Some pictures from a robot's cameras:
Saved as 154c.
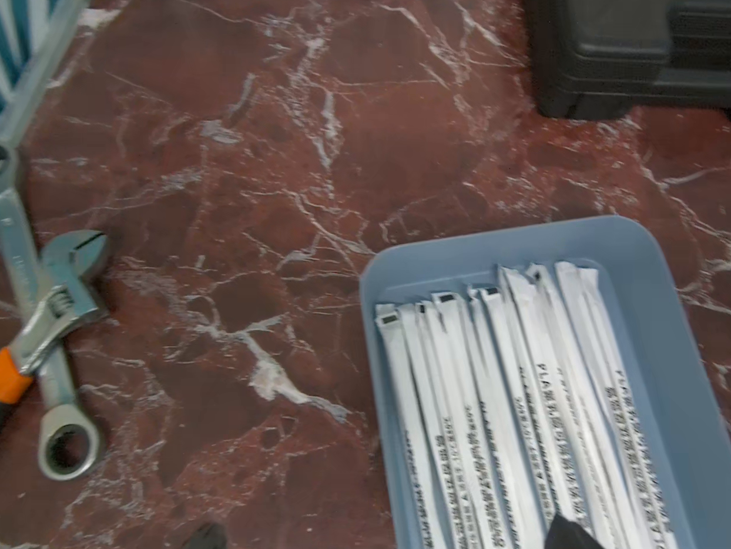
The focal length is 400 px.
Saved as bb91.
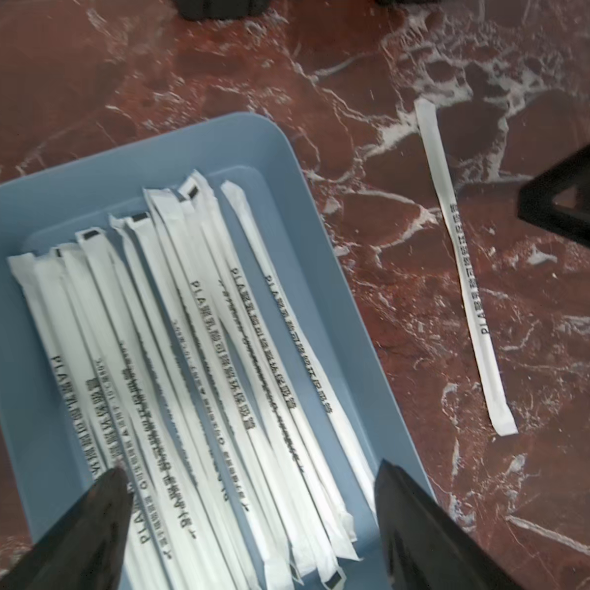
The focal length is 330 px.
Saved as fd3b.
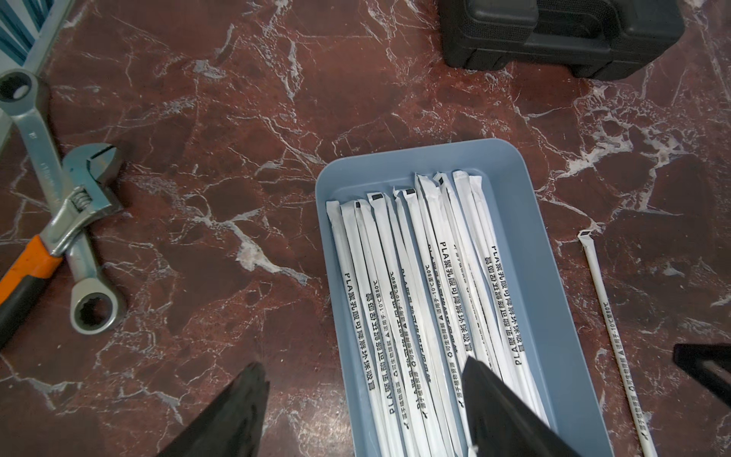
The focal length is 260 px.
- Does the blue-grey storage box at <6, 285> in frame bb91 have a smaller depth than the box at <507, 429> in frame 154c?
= Yes
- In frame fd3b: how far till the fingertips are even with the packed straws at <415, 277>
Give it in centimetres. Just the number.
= 12.1
